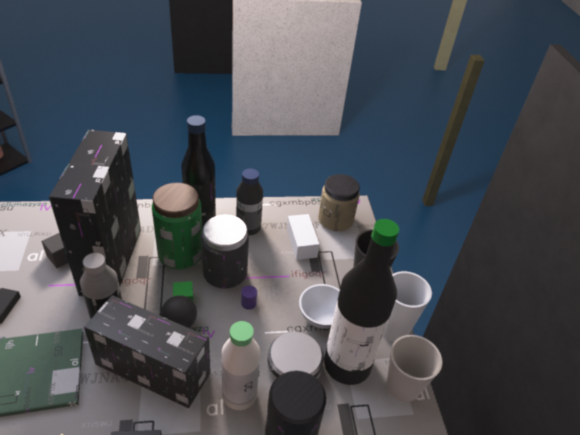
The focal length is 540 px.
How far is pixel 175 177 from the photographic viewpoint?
2456 mm

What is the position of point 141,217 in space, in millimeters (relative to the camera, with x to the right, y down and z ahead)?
(-290, -1, 1046)

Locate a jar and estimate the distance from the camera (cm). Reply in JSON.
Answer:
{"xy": [225, 251], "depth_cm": 86.9}

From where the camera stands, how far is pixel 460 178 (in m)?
2.623

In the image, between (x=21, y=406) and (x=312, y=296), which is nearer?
(x=21, y=406)

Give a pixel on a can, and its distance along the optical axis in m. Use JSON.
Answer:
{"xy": [294, 354], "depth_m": 0.809}

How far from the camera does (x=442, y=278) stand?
2.138m

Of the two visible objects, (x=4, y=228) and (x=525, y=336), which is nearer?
(x=4, y=228)

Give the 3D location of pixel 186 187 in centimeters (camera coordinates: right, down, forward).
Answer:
(-17.5, -5.1, 90.6)

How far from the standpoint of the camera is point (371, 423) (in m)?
0.777

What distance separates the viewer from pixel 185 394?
2.444ft

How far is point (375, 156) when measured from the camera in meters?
2.697

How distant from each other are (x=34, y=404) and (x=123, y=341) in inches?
6.28

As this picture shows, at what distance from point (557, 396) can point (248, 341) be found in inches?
24.75

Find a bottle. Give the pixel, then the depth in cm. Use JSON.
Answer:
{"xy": [363, 309], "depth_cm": 69.2}

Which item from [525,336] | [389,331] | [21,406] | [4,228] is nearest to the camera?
[21,406]

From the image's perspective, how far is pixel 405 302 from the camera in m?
0.886

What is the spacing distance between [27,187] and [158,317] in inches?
72.87

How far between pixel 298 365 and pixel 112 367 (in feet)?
0.901

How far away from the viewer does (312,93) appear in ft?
8.566
